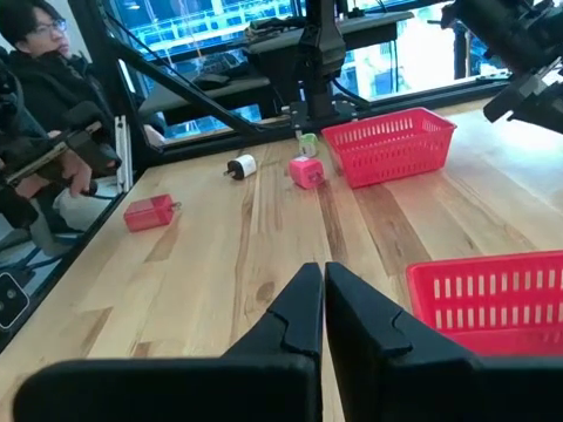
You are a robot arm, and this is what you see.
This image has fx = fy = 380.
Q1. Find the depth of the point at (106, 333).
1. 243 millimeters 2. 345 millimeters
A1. 2.

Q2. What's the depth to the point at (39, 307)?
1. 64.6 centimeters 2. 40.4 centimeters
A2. 2.

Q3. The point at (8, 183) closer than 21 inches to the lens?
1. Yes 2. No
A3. 1.

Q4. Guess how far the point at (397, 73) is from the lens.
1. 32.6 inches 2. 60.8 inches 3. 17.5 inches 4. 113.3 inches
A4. 4.

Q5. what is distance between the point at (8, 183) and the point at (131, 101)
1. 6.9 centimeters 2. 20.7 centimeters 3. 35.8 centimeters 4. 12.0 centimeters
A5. 3.

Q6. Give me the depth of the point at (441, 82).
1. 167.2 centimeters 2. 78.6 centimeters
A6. 2.

